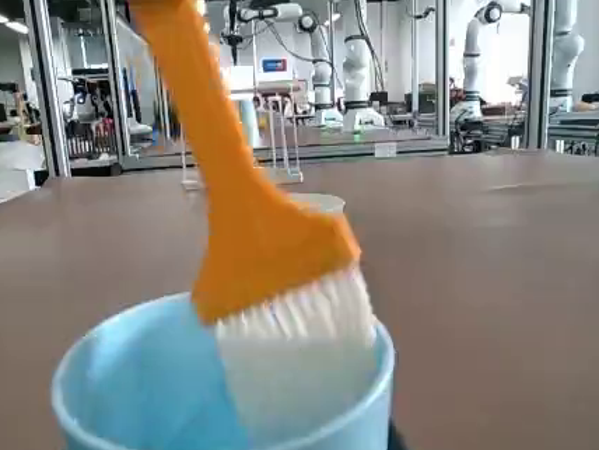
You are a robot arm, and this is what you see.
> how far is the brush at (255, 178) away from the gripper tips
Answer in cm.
Approximately 8.0 centimeters.
